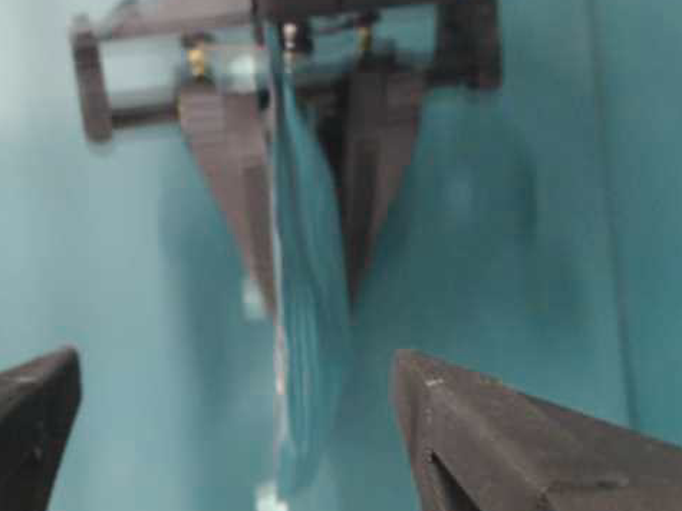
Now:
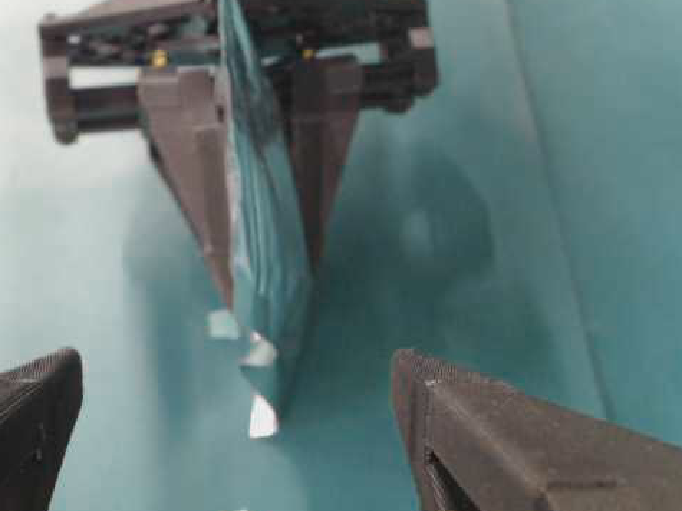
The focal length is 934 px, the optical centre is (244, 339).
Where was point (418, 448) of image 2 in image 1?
on the gripper
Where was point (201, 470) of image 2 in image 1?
[238, 450]
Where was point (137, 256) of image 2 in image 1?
[170, 224]
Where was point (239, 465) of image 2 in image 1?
[273, 447]
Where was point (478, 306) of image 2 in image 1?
[517, 289]
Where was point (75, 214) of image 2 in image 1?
[105, 174]
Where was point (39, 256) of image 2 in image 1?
[70, 221]
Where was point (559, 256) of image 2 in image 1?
[604, 236]
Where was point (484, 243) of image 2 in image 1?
[529, 219]
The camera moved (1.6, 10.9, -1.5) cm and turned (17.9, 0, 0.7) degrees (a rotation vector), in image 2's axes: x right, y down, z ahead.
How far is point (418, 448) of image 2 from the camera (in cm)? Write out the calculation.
Same point in image 1: it moves with the camera, so can't triangulate
Depth by eye ≈ 13.7 cm
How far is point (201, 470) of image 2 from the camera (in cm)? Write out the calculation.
Same point in image 1: (238, 450)
Lens distortion: small
With the camera's turn undone = (238, 450) rotated by (-17.9, 0, -0.7) degrees = (241, 768)
Shift in y = 768 - 470 = 298 px
Pixels from centre = 768 - 339 = 429 px
Depth = (focal length * move down - pixels from centre * move ahead) / shift = (934 * 10.9 - 429 * (-1.5)) / 298 = (10180.6 - (-643.5)) / 298 = 10824.1 / 298 = 36.3 cm
